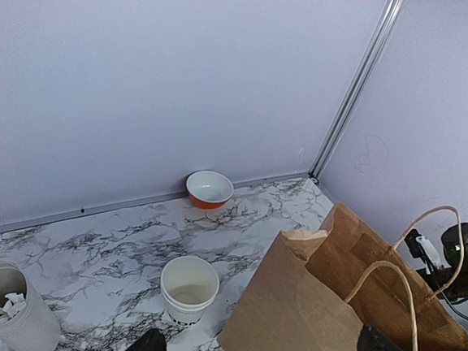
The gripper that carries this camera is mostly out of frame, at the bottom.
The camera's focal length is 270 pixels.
1. Tell me the sideways distance I'd have to cover to line up with the lidless white cup at (x=189, y=280).
(a) 0.116 metres to the right (b) 0.116 metres to the left
b
2. For the bag at (x=290, y=335), what's the left/right correction for the gripper?
(a) 0.034 metres to the left (b) 0.034 metres to the right
b
3. Find the gripper-frame vertical offset from the pointing axis to the white holder cup at (x=34, y=328).
(a) 0.193 metres up (b) 0.193 metres down
b
4. Would the lidless white cup at (x=189, y=280) remain out ahead of the end effector after it moves 0.49 metres forward?
(a) No (b) Yes
a
5. how much further does the gripper need to advance to be level with the bag at (x=290, y=335)
(a) 0.128 metres (b) 0.061 metres
a
6. Which way is the white holder cup at (x=34, y=328), left or right of the gripper jaws?
(a) left (b) right
a
